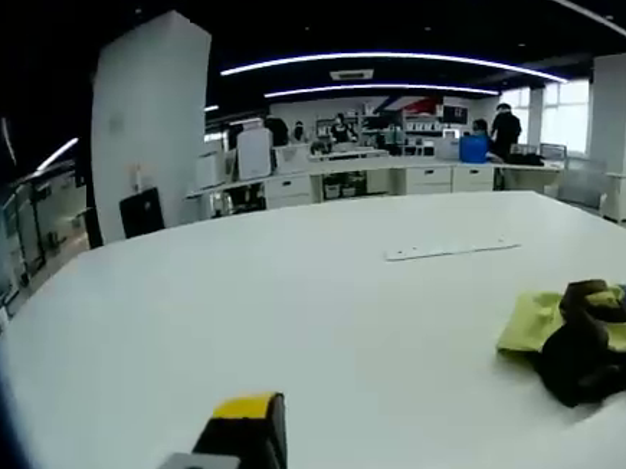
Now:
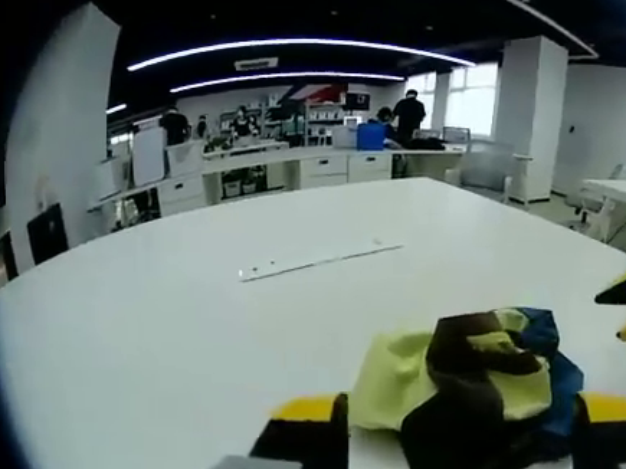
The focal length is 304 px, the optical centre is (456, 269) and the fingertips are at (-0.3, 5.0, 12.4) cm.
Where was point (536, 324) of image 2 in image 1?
out of view
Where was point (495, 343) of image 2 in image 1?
[605, 298]
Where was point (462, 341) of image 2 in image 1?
[583, 298]
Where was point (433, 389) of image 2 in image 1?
[563, 322]
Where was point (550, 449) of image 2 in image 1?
out of view
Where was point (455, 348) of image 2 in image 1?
[578, 302]
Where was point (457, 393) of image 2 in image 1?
[581, 323]
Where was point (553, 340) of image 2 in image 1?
out of view
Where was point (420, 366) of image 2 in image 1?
[554, 312]
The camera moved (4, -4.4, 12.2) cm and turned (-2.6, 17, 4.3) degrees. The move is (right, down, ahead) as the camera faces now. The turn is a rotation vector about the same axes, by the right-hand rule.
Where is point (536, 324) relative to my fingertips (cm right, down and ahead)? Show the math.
Same point in image 1: out of view, so can't triangulate
Depth ≈ 25.5 cm
Right of the camera ≈ 6.9 cm
Down from the camera ≈ 4.8 cm
Offset = (right, down, depth) − fingertips = (6.9, 4.8, 25.5) − (-0.3, 5.0, 12.4) = (7.2, -0.2, 13.1) cm
Between the fingers? no
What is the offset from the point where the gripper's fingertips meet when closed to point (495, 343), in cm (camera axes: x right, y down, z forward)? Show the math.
Same point in image 1: (605, 298)
Lens distortion: significant, but it mostly cancels in the depth
Without the rotation = (605, 298) rotated by (2.6, -17, -4.3) degrees = (506, 275)
Parallax in y = 275 − 343 = -68 px
Pixels from centre = 275 − 269 = 6 px
Depth = (focal length × move down − pixels from centre × move ahead) / parallax = (304 × (-4.4) − 6 × 12.2) / (-68) = (-1337.6 − 73.2) / (-68) = -1410.8 / (-68) = 20.7 cm
Right of the camera ≈ 2.7 cm
Down from the camera ≈ 5.2 cm
Offset = (right, down, depth) − fingertips = (2.7, 5.2, 20.7) − (-0.3, 5.0, 12.4) = (3.0, 0.2, 8.3) cm
Between the fingers? no
